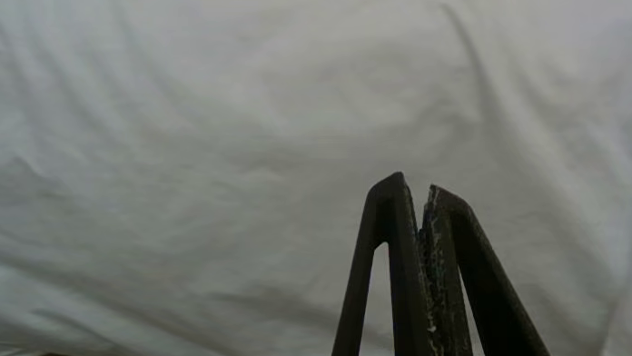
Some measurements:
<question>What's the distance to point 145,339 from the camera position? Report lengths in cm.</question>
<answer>49.0</answer>
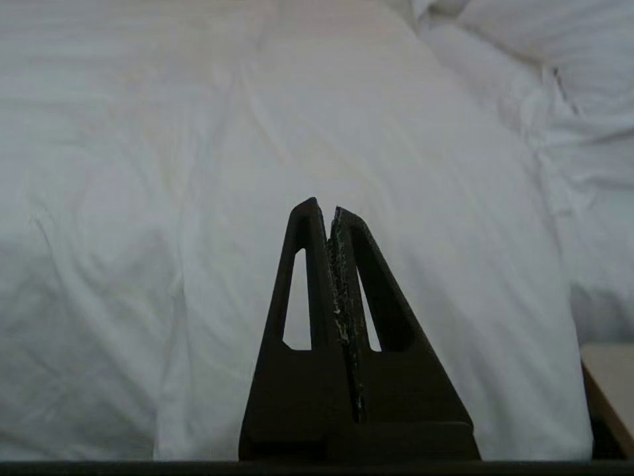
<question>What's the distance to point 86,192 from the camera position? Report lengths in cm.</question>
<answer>46.2</answer>
